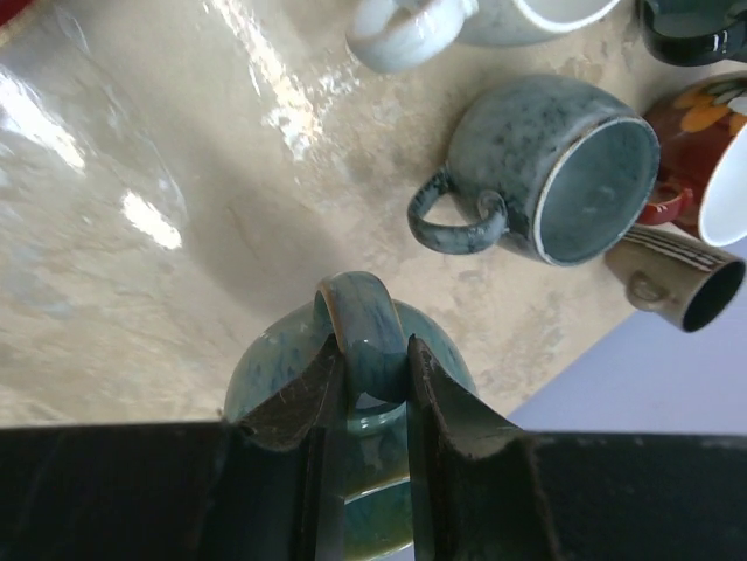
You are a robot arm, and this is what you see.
(1) What is the depth of the red-handled mug near (698, 195) relative to the teal mug near (371, 326), as seen from the camera: closer or farther? Format: JSON
Solution: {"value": "farther"}
(2) which direction in depth does the white mug near (388, 46) travel to get to the dark mug near (685, 32): farther from the camera or closer to it? Format: JSON
Solution: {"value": "farther"}
(3) From the camera's view, to reach the grey-blue mug near (551, 170), which way must the teal mug near (371, 326) travel horizontally? Format: JSON
Solution: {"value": "right"}
(4) The teal mug near (371, 326) stays where it is. Does the dark mug near (685, 32) need to be moved left or right to reach it? Format: JSON
Solution: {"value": "left"}
(5) camera-relative depth of the grey-blue mug near (551, 170) versus the teal mug near (371, 326): closer or farther? Format: JSON
Solution: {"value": "farther"}
(6) For the white mug near (388, 46), the stationary target, which direction must the red-handled mug near (698, 195) be moved horizontally in the image? Format: JSON
Solution: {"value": "left"}
(7) Is the grey-blue mug near (551, 170) over 3.1 inches wide? Format: JSON
Solution: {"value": true}
